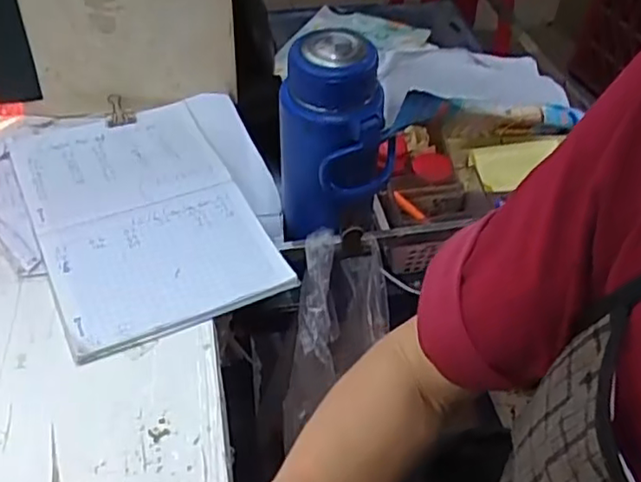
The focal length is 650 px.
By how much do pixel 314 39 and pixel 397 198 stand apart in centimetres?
21.6

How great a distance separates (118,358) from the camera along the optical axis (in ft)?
1.786

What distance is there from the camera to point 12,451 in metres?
0.484

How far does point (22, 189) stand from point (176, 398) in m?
0.304

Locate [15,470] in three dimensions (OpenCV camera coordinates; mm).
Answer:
(-224, 168, 474)

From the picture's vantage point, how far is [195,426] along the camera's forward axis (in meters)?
0.504

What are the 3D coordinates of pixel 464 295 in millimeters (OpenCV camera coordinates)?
(78, 29, 351)

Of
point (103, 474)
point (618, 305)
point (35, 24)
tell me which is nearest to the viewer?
point (618, 305)

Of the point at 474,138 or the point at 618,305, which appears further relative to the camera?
the point at 474,138

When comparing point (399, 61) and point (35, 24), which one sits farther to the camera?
point (399, 61)

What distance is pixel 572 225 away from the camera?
11.21 inches

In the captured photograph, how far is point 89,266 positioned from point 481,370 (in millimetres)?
395

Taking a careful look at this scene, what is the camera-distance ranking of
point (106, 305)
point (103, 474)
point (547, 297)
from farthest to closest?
point (106, 305), point (103, 474), point (547, 297)

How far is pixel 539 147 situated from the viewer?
2.688 feet

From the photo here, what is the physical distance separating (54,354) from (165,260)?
130mm

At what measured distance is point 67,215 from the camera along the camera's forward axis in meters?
0.640

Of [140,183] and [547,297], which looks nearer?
[547,297]

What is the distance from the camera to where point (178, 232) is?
649 mm

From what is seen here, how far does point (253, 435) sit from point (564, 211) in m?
0.757

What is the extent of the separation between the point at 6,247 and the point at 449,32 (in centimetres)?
88.6

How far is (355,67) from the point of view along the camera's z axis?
0.570 meters

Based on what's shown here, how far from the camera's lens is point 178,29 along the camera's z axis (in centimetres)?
77.6

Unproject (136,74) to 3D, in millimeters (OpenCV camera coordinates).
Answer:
(-239, -216, 838)
